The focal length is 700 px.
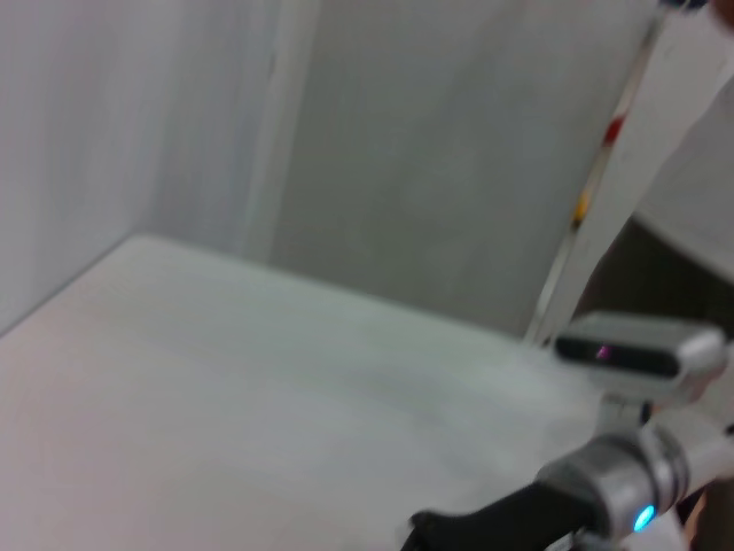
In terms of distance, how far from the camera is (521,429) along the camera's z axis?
2.134 feet

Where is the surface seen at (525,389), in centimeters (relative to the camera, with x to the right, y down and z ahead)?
(17.0, 11.4, 71.8)

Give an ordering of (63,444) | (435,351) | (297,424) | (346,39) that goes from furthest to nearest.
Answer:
(346,39) > (435,351) > (297,424) > (63,444)

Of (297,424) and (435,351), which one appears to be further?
(435,351)

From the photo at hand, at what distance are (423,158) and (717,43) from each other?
2.306ft

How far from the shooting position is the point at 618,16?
5.036ft

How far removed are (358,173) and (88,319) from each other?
42.68 inches

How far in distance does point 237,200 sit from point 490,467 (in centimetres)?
78.8

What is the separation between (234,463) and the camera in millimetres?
520

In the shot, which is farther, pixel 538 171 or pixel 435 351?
pixel 538 171

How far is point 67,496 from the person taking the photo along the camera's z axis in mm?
456

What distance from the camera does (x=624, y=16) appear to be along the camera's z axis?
1537 mm

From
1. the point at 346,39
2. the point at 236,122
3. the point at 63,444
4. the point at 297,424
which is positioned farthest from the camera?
the point at 346,39

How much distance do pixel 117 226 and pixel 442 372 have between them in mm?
373

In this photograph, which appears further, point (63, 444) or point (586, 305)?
point (586, 305)

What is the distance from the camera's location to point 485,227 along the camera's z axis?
1.720 metres

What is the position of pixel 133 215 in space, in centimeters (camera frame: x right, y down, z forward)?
(-25.0, -7.1, 77.7)

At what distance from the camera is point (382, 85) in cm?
156.0

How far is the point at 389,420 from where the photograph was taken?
611 millimetres

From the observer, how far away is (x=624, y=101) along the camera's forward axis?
1636 mm

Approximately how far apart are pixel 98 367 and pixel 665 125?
149.6cm

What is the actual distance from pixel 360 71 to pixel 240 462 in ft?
3.905

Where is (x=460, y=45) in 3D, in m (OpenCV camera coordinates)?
(0.219, -0.509, 1.529)
